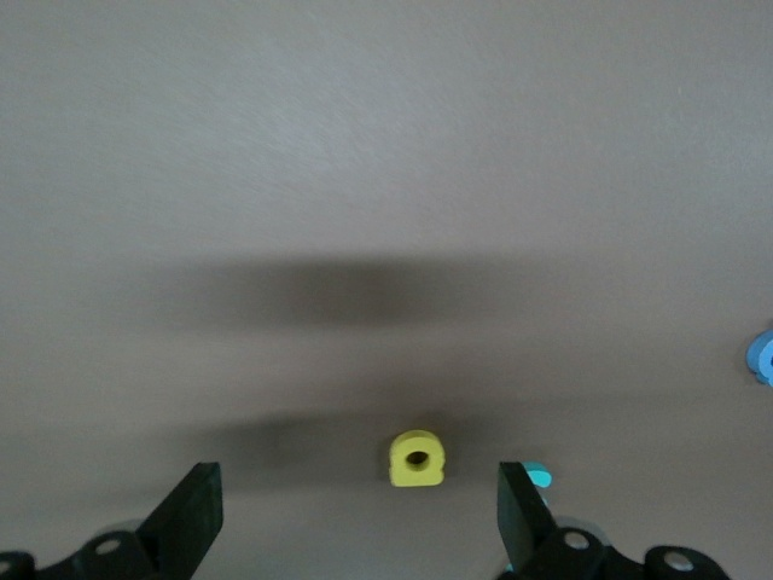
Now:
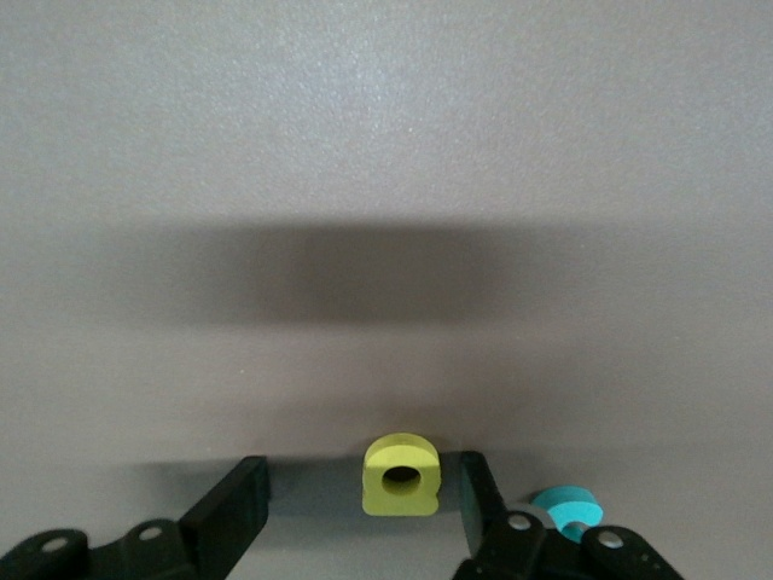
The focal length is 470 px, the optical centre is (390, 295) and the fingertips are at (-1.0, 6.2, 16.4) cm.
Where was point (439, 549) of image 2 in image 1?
[433, 497]
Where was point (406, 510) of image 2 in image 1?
[421, 482]
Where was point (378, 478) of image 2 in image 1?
[401, 460]
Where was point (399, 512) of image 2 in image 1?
[416, 484]
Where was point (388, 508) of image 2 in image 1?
[409, 481]
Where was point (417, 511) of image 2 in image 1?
[429, 482]
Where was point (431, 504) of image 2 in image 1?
[438, 476]
